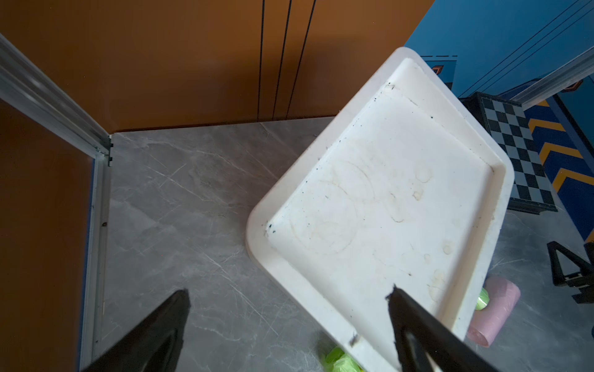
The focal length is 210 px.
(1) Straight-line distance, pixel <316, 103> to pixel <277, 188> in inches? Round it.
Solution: The vector from pixel <316, 103> to pixel <277, 188> has a length of 16 inches.
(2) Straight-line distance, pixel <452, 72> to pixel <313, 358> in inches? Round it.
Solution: The vector from pixel <452, 72> to pixel <313, 358> has a length of 27 inches.
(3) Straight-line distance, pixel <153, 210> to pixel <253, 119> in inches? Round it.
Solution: The vector from pixel <153, 210> to pixel <253, 119> has a length of 11 inches.
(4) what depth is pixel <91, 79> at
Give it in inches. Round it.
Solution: Measured from the camera, pixel <91, 79> is 13 inches away.
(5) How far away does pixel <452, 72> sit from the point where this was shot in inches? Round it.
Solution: From where the picture was taken, pixel <452, 72> is about 21 inches away.
